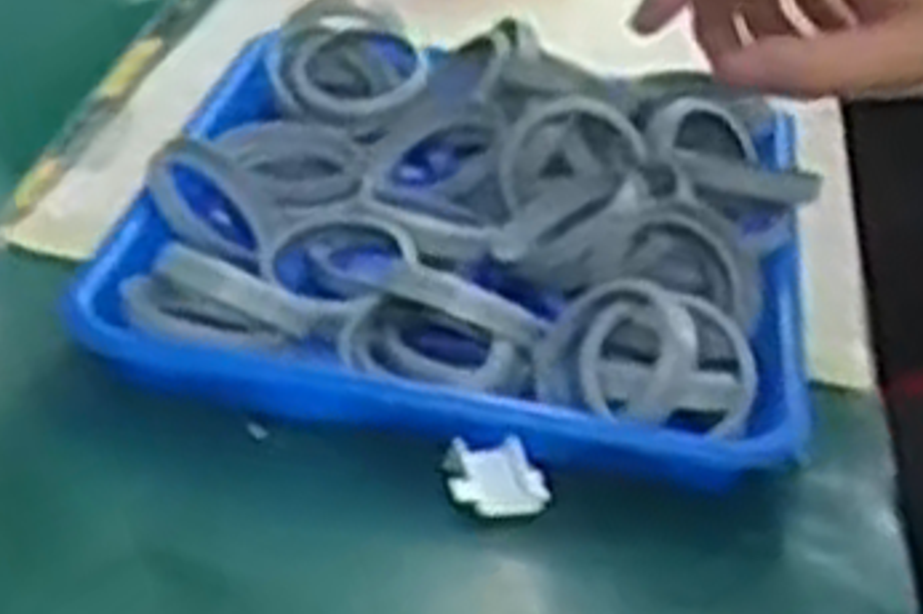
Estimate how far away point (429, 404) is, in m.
0.726
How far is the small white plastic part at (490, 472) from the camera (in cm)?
61.9
